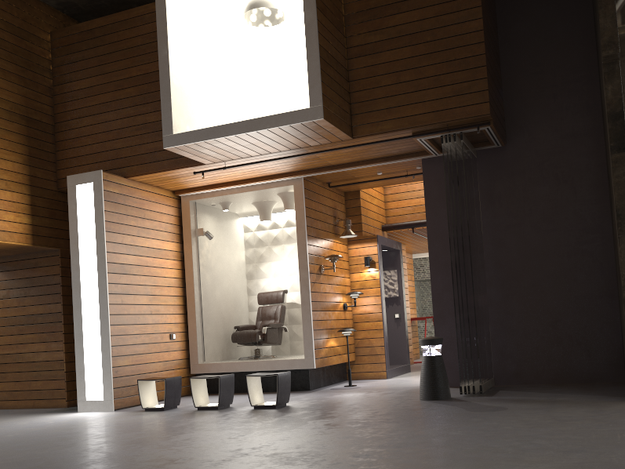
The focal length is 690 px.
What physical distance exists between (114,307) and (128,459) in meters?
4.19

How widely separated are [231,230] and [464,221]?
4759 millimetres

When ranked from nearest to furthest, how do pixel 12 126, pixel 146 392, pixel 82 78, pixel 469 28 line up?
1. pixel 469 28
2. pixel 146 392
3. pixel 12 126
4. pixel 82 78

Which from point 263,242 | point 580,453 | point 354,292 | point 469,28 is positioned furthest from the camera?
point 263,242

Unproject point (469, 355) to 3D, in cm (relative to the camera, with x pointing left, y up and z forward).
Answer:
(-180, -139, 785)

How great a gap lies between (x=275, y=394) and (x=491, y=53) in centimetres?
520

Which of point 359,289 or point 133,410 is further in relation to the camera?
point 359,289

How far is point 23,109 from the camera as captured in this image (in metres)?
9.58

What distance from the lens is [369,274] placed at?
1115 cm

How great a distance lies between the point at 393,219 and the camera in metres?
12.6

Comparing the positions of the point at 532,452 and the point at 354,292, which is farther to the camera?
the point at 354,292

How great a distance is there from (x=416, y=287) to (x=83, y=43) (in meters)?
11.9

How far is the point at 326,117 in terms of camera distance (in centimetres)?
754

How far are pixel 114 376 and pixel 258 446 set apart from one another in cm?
415

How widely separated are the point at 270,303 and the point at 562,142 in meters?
5.11

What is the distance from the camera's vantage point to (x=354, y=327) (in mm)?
11160

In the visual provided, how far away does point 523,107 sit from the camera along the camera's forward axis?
8.93 meters

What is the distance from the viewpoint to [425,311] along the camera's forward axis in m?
19.6

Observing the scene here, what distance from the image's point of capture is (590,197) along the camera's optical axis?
27.9 feet

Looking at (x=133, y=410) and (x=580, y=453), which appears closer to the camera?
(x=580, y=453)

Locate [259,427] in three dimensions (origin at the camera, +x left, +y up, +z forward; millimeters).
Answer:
(492, -1769, 6276)

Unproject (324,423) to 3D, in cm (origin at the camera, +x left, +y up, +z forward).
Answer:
(-11, -172, 620)

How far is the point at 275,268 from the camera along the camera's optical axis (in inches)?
462
